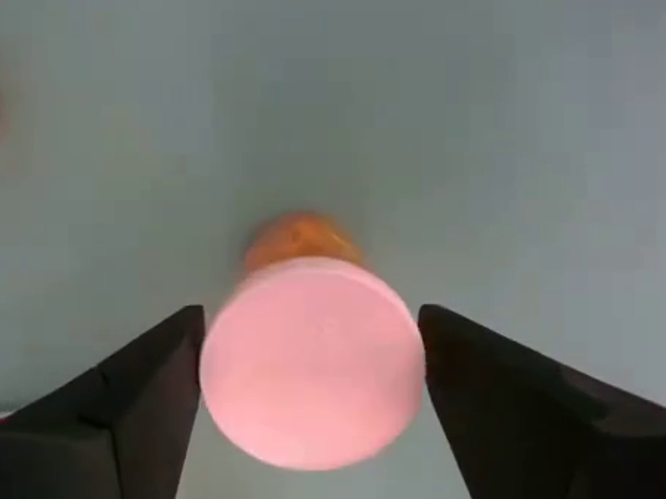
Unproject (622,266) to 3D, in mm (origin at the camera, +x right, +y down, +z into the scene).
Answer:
(95, 6, 170)

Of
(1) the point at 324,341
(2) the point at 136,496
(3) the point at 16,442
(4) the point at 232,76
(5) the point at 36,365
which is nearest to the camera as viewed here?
(3) the point at 16,442

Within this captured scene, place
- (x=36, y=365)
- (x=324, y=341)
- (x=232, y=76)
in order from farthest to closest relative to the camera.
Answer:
(x=36, y=365), (x=232, y=76), (x=324, y=341)

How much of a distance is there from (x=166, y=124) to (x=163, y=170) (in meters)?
0.01

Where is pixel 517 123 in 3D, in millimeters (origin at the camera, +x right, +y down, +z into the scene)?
(56, -39, 156)

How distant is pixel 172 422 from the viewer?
0.08 meters

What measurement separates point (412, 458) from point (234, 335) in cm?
12.6

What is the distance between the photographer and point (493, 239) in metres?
0.17

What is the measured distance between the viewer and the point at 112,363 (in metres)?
0.07

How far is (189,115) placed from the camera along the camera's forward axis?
14.7 cm

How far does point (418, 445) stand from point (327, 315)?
0.12 meters

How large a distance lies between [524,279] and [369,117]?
0.247 ft

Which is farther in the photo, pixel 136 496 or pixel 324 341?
pixel 324 341

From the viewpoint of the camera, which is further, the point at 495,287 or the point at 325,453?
the point at 495,287

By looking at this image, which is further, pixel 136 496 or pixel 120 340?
pixel 120 340

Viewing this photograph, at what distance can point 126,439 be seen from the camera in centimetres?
5.9

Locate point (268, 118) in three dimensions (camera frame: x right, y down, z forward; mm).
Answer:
(-20, -41, 150)

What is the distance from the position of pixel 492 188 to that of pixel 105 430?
0.14 meters

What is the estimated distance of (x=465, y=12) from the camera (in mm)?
146

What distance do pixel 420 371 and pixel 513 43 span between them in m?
0.11

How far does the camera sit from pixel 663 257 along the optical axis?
6.71 inches

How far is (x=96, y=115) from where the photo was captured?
0.475 ft

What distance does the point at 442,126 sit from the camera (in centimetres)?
15.4
